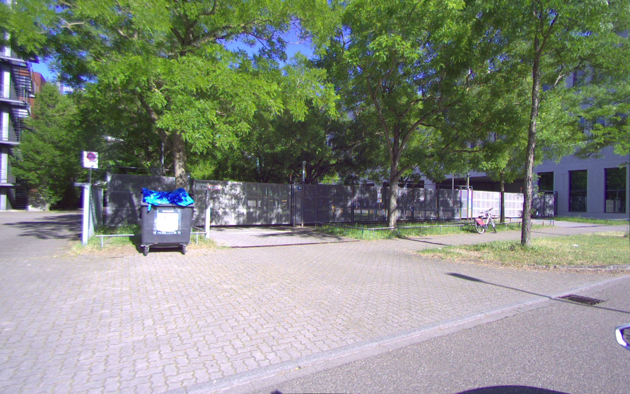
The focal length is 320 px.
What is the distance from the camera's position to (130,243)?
8.40 metres

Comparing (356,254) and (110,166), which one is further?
(110,166)

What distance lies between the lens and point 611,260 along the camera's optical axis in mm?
7875

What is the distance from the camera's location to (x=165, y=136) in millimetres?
9864

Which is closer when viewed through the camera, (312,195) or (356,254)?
(356,254)

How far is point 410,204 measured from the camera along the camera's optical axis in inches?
851

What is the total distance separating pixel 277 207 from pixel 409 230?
6.85 m

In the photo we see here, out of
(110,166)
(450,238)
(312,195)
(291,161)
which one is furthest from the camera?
(291,161)

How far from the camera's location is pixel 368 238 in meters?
12.0

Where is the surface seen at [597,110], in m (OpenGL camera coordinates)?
(10.91, 3.34, -12.60)

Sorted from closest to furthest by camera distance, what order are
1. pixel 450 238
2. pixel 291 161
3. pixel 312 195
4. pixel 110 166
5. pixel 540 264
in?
pixel 540 264
pixel 450 238
pixel 110 166
pixel 312 195
pixel 291 161

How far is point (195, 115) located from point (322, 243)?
5599 mm

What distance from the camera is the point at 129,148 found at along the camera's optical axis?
18.2 meters

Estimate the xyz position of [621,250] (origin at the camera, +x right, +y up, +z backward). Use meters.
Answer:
(8.66, -1.40, -9.21)

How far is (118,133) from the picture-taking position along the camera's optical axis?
17424 mm

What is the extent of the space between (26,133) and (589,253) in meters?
35.7

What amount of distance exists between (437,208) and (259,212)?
13.3m

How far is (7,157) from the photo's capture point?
27363 millimetres

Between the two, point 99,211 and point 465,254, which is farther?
point 99,211

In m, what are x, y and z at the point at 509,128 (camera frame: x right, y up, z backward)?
(7.37, 2.60, -12.39)

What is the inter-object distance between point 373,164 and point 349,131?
3126mm

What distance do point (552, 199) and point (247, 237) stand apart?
32692 millimetres

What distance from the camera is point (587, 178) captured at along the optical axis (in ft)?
97.2
